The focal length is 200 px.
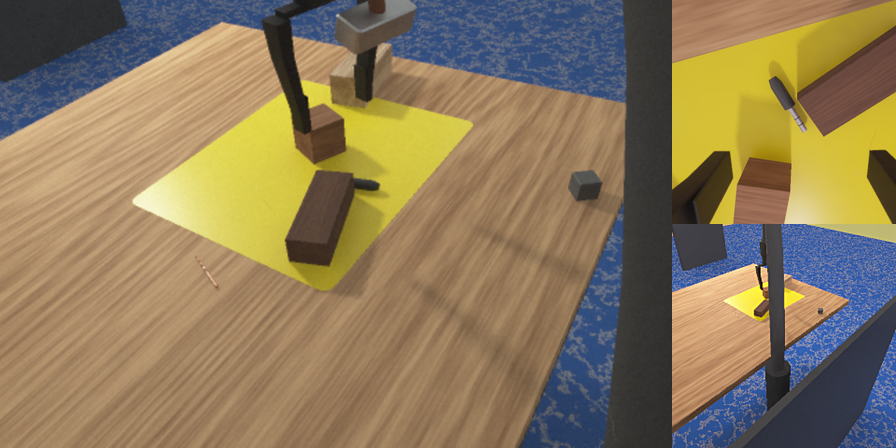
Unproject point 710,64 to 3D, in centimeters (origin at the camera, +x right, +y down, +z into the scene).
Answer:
(-7.0, -4.5, 19.1)

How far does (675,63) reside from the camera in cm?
19.2

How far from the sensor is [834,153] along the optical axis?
20.9cm

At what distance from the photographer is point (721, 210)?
0.787 ft

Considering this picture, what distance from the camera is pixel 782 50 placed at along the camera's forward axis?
18.2 centimetres

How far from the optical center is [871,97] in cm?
15.9

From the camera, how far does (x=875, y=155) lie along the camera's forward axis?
97 mm

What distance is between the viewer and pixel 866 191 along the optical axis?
221mm

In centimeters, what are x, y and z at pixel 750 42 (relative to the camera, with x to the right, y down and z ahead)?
(-3.1, -6.4, 18.3)

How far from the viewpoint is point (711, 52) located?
187 mm

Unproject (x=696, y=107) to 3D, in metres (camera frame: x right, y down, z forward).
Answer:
(-0.089, -0.005, 0.204)

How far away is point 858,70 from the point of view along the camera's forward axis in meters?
0.15
